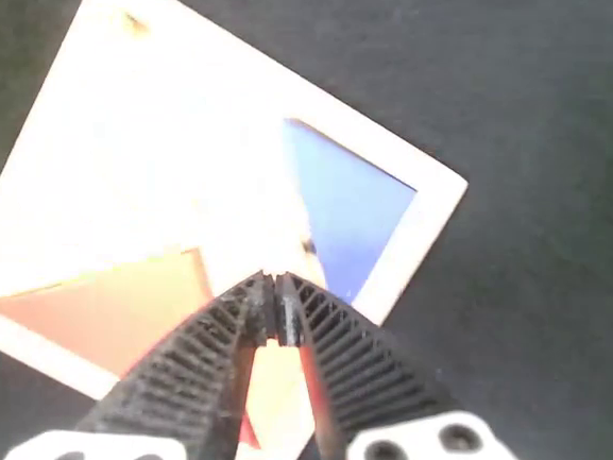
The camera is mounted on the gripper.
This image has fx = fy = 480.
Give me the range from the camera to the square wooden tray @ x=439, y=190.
15.1cm or so.
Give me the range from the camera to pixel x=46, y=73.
14.7cm or so.
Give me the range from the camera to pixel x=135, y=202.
15.4cm or so.
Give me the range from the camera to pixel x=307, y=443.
17.1cm or so.
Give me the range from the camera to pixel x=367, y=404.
8.7cm or so.
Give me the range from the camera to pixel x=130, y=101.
14.8cm or so.
